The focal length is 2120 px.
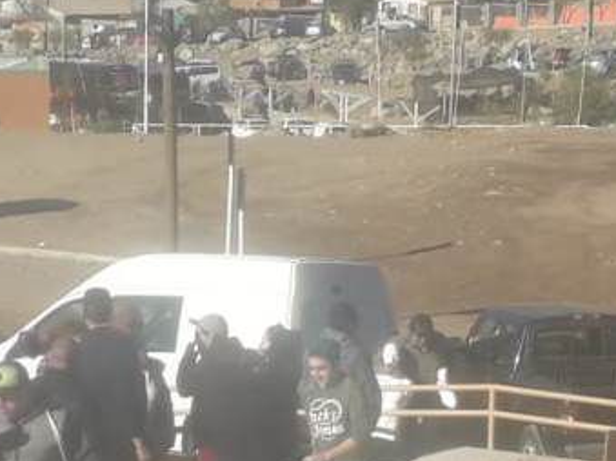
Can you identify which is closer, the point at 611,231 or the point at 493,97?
the point at 611,231

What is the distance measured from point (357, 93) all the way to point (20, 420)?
58556 millimetres

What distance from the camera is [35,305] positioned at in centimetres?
2763

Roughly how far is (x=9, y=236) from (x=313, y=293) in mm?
19308

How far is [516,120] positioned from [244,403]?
4680cm

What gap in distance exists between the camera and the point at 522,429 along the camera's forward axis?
15.0 m

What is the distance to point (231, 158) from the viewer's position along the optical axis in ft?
82.1

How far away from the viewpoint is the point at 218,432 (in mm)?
9847

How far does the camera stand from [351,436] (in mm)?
9984

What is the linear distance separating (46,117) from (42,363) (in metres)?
46.7

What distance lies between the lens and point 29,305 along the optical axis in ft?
90.8

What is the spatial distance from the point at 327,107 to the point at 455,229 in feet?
106

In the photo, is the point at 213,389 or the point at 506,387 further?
the point at 506,387

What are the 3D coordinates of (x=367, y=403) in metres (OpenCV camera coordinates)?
(0.28, 0.82, 10.11)

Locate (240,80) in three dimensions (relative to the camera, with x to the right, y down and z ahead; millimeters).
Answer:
(-2372, -5289, 74858)

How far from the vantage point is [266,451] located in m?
9.88

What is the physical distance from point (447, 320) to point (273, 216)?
9432 millimetres

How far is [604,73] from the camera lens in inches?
2630

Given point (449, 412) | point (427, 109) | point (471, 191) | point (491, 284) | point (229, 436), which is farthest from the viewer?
point (427, 109)

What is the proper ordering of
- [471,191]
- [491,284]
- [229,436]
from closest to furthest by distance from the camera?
[229,436]
[491,284]
[471,191]

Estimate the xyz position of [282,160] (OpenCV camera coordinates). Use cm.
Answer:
(-50, -138, 4176)

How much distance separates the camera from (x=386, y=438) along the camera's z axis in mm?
15190
